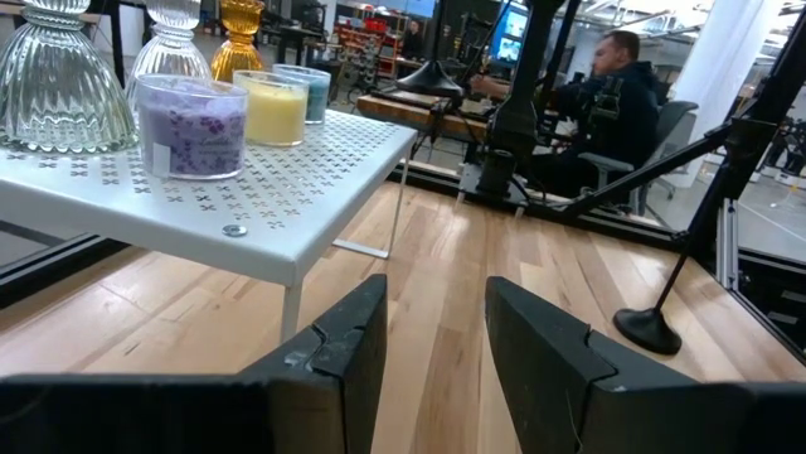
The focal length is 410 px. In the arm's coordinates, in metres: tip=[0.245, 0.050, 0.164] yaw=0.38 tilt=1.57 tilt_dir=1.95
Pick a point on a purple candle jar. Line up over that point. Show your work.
Purple candle jar: pixel (192, 109)
Spot straight below the gripper: below the picture
Error right in the picture ≈ -0.125 m
Error up in the picture ≈ 0.117 m
Picture right, in the arm's axes = (cos(yaw), sin(yaw)) = (cos(0.38), sin(0.38)) = (0.929, 0.371)
Picture up, in the arm's axes = (-sin(yaw), cos(yaw)) = (-0.371, 0.929)
Move = error right × picture right + error up × picture up = -0.125 × (0.929, 0.371) + 0.117 × (-0.371, 0.929) = (-0.160, 0.062) m
Goal = tip + move = (0.245, 0.050) + (-0.160, 0.062) = (0.085, 0.112) m
Length of the move = √((-0.160)² + 0.062²) = 0.172 m
Lined up before moving (within 0.02 m)? 0.172 ≥ 0.02, so no
